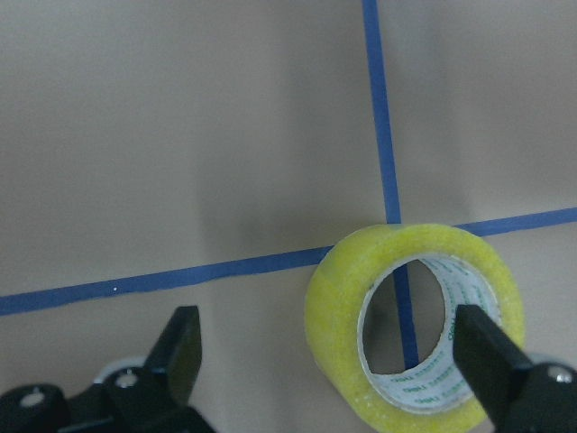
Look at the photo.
What distance separates point (370, 147) from the camera, in millimeters?
=> 262
What's the distance to point (503, 214) from the camera position, in millimeters?
=> 281
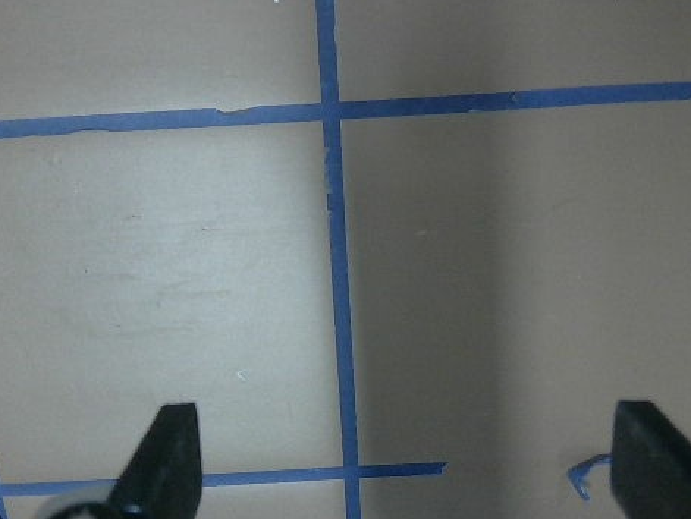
What distance separates point (55, 461) from the camera, in millimeters?
=> 457
What's the distance to point (380, 392) from the camera position, in millimeters?
=> 440
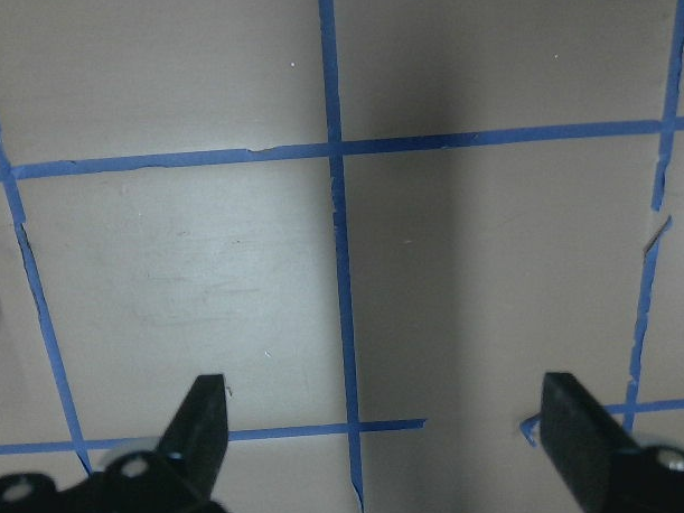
What distance separates point (487, 20) from the camera, in millimeters?
=> 350
What's the distance to point (431, 231) from the camera position, in millimeters?
=> 398
